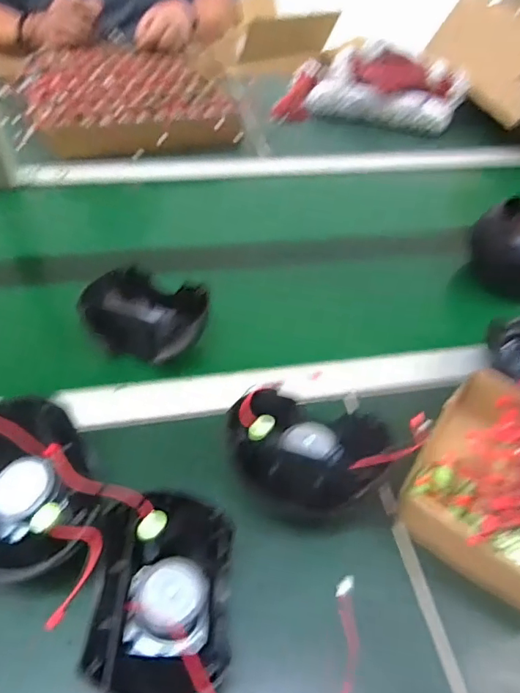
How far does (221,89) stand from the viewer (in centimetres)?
90.6

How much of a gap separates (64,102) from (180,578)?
789 mm

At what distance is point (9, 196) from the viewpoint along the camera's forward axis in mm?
746

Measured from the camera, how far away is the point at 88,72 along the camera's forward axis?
0.917m

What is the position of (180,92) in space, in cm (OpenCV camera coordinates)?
(-14.1, -45.1, 89.1)

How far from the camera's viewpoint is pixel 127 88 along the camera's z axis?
887 millimetres

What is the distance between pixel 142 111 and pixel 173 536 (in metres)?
0.705

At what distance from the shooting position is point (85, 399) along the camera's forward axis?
45.5 centimetres

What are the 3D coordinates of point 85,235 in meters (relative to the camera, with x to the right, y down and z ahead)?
(-0.293, -0.186, 0.839)

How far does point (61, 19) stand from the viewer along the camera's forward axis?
37.25 inches

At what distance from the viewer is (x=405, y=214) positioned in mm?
895

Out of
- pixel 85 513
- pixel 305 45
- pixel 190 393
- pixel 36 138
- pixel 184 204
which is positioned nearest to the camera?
pixel 85 513

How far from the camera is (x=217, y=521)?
35.9cm

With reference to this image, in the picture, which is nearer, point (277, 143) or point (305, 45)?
point (277, 143)

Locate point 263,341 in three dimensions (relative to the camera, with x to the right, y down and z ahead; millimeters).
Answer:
(5, -7, 691)

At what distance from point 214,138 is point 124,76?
25.1 cm

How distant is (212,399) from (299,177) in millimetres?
571

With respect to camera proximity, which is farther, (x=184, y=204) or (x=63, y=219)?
(x=184, y=204)

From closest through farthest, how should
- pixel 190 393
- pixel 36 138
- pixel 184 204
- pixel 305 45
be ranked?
pixel 190 393
pixel 36 138
pixel 184 204
pixel 305 45

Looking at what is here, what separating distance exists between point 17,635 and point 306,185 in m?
0.794

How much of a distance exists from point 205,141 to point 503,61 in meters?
0.608

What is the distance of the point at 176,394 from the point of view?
0.486 meters

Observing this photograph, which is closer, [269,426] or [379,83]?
[269,426]
